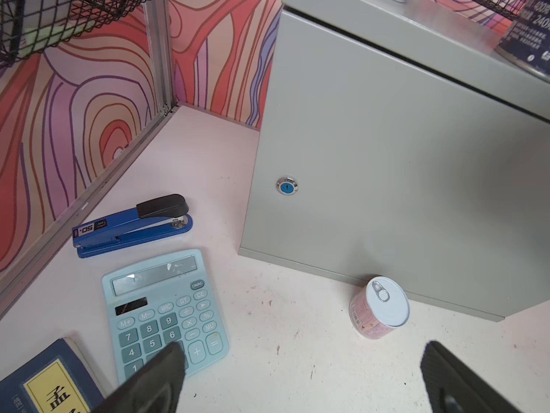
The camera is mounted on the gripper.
gripper translation to the dark blue book: 264 millimetres left, 177 millimetres down and 82 millimetres forward
the calculator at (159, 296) distance (gripper tips): 298 millimetres
